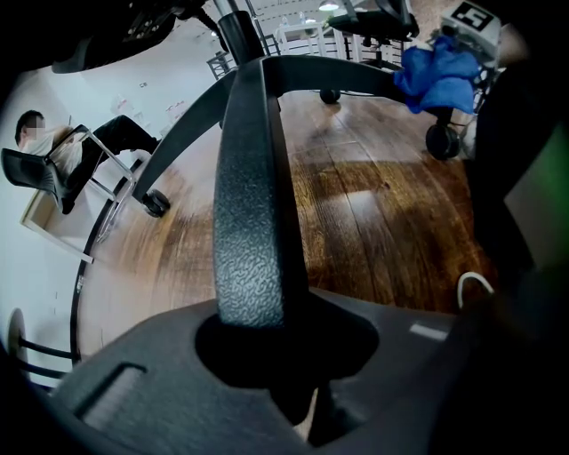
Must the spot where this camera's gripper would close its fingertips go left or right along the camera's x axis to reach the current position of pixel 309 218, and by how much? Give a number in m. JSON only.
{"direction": "right", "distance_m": 0.026}

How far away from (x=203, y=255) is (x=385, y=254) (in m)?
0.233

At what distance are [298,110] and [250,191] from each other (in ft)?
1.567

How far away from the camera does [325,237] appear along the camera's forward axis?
146 millimetres

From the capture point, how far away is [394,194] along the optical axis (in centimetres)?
14.6

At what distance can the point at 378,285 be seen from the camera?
10.7cm

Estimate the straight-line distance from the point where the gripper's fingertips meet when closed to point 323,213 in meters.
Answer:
0.094

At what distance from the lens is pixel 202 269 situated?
16.8cm

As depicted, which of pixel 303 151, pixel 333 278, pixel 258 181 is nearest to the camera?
pixel 258 181

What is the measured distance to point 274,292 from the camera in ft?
0.176

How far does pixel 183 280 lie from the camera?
167 mm

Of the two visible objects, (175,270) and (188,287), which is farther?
(175,270)

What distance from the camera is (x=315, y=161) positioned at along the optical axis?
0.700ft

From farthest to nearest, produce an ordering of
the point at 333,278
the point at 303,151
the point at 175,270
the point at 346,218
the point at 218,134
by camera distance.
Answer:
the point at 218,134
the point at 303,151
the point at 175,270
the point at 346,218
the point at 333,278

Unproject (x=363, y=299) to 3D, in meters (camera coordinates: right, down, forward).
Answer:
(0.076, 0.072, 0.106)

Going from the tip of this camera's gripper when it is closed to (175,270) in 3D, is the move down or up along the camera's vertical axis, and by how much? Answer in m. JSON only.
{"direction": "down", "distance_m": 0.024}

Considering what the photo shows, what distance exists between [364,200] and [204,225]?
243 millimetres

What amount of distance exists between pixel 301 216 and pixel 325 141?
0.179 meters

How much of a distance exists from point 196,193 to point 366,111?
499mm

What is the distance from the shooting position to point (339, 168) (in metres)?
0.192

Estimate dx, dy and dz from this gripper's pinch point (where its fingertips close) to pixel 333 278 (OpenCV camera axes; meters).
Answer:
(0.043, 0.001, 0.013)

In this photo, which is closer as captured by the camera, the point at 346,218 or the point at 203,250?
the point at 346,218

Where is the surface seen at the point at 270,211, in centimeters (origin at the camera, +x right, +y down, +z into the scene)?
(-0.6, -0.6, 6.4)

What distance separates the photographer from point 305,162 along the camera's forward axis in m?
0.218

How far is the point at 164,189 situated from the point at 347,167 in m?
0.528

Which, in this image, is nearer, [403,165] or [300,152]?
[403,165]

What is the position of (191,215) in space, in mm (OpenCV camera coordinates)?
(-178, -16, 234)
